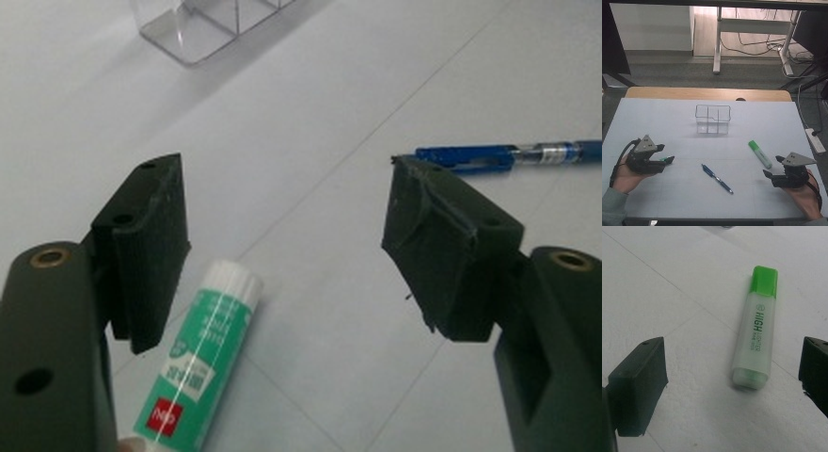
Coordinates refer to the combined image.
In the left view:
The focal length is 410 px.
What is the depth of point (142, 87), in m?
0.25
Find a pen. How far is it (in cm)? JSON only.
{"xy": [538, 153], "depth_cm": 21.4}
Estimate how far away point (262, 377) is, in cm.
16.9
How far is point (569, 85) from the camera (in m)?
0.25
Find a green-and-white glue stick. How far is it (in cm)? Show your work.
Position in the image: (204, 362)
Edge pixels: (173, 344), (233, 368)
Size in pixels = √((233 - 173)² + (368 - 344)²) = 65 px
True size ≈ 2.4 cm
Distance from the camera = focal length × true size / size in pixels = 410 × 2.4 / 65 = 15.1 cm
